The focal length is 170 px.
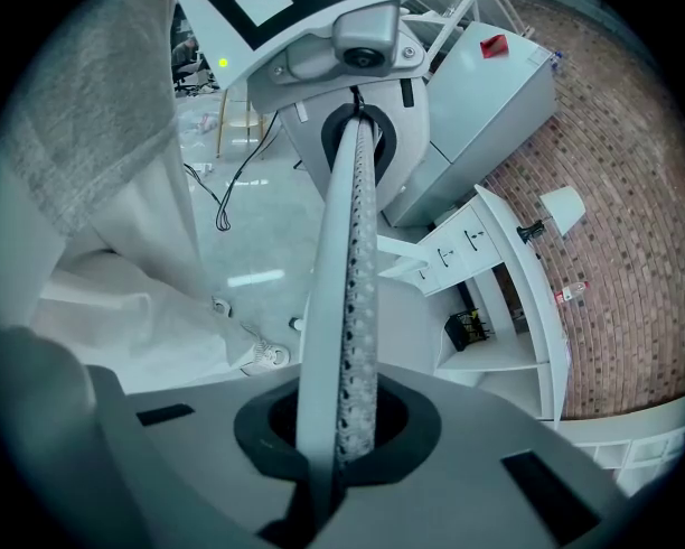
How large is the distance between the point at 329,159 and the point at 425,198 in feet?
3.96

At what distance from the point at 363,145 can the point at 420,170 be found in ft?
3.79

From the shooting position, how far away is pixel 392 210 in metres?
1.26

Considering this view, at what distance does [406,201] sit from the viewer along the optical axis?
1116 millimetres

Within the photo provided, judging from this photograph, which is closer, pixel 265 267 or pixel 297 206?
pixel 265 267

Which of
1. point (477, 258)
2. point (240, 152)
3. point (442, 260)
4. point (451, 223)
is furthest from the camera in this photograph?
point (240, 152)

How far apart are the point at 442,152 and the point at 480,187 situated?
361mm

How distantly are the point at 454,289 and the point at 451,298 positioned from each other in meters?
0.12

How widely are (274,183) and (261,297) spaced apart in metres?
0.86

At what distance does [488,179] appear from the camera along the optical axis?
0.98 m

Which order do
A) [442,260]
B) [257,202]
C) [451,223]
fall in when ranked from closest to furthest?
1. [451,223]
2. [442,260]
3. [257,202]

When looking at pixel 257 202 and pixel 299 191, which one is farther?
pixel 299 191

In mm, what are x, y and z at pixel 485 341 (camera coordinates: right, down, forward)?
(1112, 520, 1036)

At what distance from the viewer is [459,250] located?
77.2 centimetres

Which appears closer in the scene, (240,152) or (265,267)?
(265,267)

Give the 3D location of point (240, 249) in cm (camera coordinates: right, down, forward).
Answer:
(-57.8, -14.2, 86.2)

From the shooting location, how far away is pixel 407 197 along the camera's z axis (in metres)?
1.10

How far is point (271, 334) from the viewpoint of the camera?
0.77m

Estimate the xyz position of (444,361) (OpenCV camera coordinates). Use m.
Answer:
(0.750, 0.636, 1.049)

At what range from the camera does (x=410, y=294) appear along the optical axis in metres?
0.28

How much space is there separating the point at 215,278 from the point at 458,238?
128.1 cm

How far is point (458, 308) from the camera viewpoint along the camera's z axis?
129.4 cm

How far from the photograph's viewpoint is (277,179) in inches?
44.93
